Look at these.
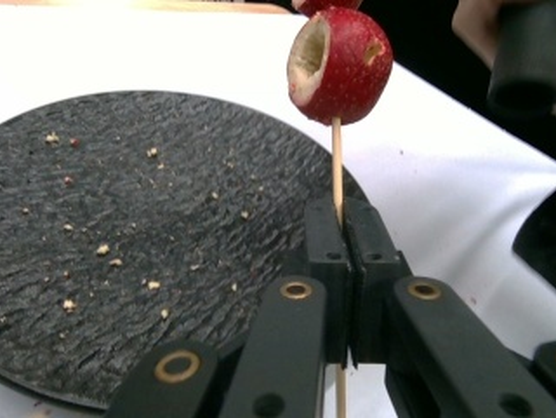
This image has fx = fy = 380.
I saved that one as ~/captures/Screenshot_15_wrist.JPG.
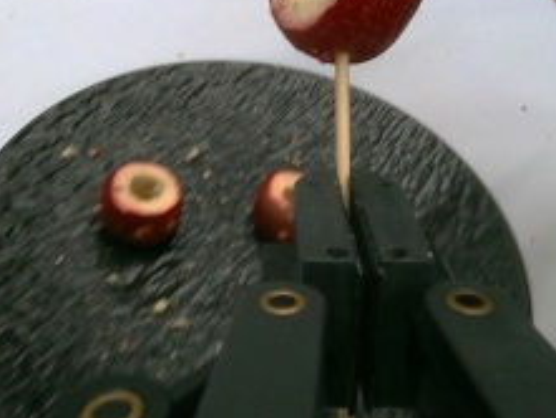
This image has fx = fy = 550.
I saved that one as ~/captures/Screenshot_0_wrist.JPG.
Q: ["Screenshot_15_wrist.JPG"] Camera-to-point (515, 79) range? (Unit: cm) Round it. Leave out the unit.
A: 12
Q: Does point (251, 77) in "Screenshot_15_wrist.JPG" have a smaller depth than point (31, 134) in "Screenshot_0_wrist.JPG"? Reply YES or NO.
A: NO
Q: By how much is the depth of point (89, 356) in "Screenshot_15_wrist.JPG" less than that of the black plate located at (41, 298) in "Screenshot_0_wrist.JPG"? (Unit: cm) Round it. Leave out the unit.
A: 5
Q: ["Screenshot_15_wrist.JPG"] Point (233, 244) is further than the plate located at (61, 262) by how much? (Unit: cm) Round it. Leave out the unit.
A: 3
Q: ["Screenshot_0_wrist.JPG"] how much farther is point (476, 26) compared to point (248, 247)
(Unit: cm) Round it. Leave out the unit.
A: 18
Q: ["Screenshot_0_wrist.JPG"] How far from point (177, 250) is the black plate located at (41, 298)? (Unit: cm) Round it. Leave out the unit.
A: 5
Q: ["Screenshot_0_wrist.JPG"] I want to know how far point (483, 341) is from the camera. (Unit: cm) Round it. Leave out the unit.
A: 6
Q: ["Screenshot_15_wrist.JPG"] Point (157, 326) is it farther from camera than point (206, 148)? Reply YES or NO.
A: NO
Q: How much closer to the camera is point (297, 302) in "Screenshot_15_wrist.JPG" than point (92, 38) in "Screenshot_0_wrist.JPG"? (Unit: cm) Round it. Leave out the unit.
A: 24
